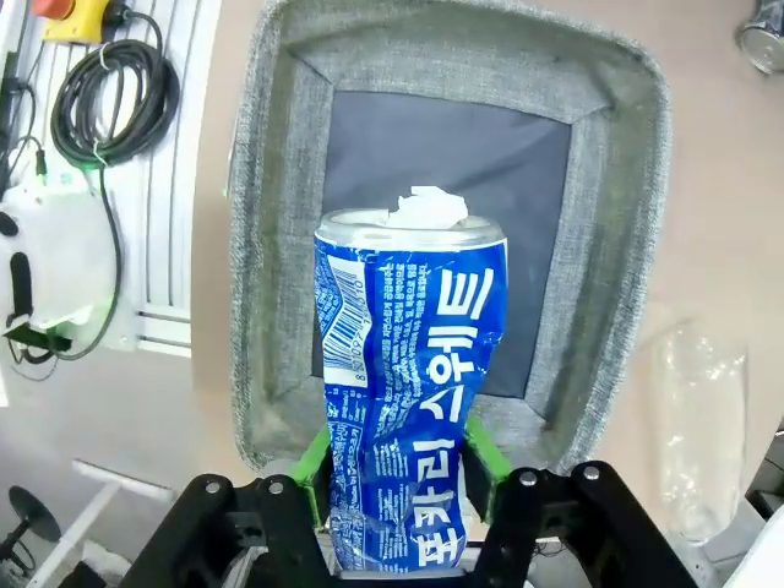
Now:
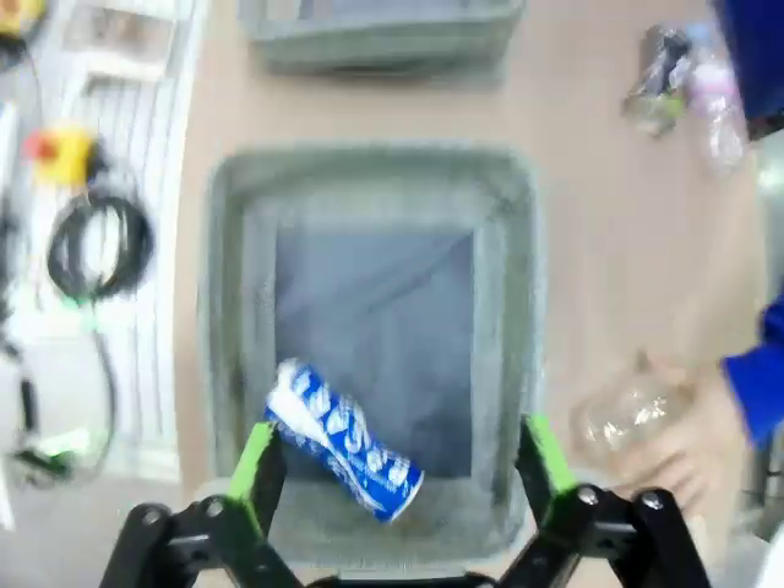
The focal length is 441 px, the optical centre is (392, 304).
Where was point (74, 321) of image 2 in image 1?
[80, 188]
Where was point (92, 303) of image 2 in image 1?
[102, 166]
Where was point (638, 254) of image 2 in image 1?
[730, 192]
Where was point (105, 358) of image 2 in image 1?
[114, 228]
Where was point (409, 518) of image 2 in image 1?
hidden
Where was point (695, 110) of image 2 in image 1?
out of view
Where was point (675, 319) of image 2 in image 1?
[750, 270]
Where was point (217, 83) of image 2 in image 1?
out of view
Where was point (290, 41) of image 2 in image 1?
out of view
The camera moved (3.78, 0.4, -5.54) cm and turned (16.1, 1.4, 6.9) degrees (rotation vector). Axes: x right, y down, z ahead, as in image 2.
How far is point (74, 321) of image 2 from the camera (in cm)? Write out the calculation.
In image 1: (80, 188)
Lens distortion: too large to triangulate
Depth ≈ 44.8 cm
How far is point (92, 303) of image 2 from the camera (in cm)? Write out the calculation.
In image 1: (102, 166)
Lens distortion: too large to triangulate
Depth ≈ 45.4 cm
